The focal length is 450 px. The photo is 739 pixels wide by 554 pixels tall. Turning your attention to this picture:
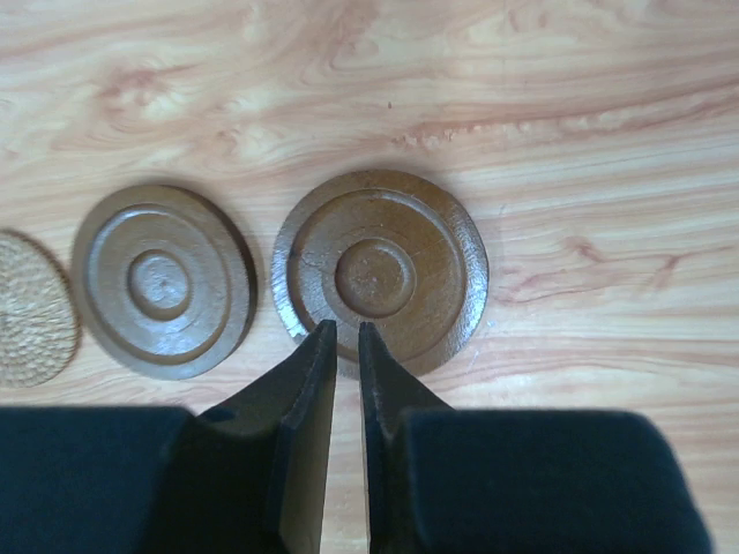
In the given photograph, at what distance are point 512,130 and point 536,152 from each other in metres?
0.015

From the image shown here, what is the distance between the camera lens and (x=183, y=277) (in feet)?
0.810

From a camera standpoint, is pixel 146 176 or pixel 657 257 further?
pixel 146 176

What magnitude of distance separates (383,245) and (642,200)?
0.122 meters

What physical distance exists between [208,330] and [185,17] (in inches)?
6.38

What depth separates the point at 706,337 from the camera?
0.698ft

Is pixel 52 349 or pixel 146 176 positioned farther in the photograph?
pixel 52 349

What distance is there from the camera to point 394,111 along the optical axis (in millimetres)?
216

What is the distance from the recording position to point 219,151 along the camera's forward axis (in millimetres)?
235

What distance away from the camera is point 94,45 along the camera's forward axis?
0.235 metres

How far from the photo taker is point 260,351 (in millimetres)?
255

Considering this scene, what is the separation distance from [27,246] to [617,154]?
0.323m

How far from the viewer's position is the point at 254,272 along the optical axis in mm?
244

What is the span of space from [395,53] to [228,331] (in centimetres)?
16.5

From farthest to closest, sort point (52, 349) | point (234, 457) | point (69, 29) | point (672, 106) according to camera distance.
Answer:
point (52, 349) → point (69, 29) → point (672, 106) → point (234, 457)

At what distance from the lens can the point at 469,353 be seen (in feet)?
0.771

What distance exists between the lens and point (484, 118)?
0.689 ft

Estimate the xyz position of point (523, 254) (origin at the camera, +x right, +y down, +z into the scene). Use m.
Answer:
(0.077, -0.010, 0.220)

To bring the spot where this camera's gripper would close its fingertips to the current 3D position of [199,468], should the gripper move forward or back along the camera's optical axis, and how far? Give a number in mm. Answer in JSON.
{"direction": "back", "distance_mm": 108}

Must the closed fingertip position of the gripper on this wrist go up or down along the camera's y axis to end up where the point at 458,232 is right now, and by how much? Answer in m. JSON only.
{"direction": "up", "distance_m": 0.039}

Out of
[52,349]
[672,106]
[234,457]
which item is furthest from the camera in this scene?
[52,349]

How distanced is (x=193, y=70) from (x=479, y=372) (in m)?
0.215

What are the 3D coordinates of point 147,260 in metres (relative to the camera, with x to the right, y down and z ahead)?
(-0.122, -0.008, 0.248)

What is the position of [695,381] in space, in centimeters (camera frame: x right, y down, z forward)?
(16.2, 5.3, 21.8)

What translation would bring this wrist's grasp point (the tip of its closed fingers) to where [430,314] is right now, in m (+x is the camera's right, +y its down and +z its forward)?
(0.038, 0.001, 0.076)

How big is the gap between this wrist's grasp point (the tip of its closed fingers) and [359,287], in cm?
8.3

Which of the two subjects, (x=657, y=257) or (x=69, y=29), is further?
(x=69, y=29)
